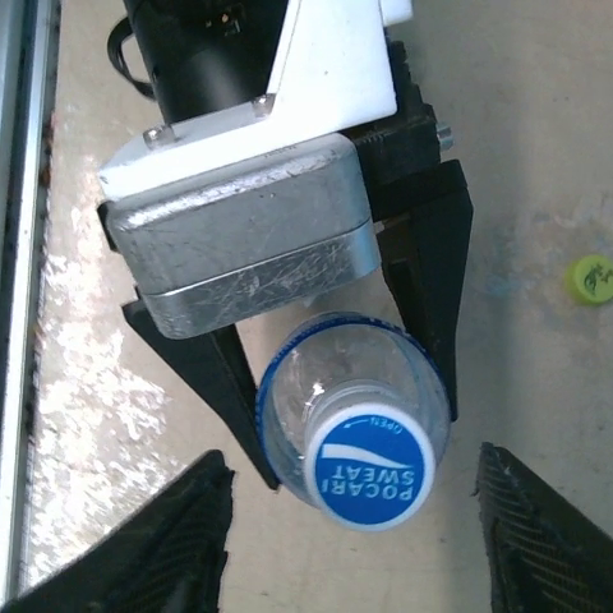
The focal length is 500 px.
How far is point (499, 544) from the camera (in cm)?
8.2
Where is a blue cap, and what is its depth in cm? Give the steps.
Pixel: (368, 459)
Opposite edges: (312, 495), (427, 438)
Size in pixels = sqrt((427 - 312)**2 + (495 - 438)**2) = 128 px
Real size ~ 2.9 cm
Distance = focal length * real size / size in pixels = 500 * 2.9 / 128 = 11.3 cm
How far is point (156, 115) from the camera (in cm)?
28.7
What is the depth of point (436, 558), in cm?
26.9
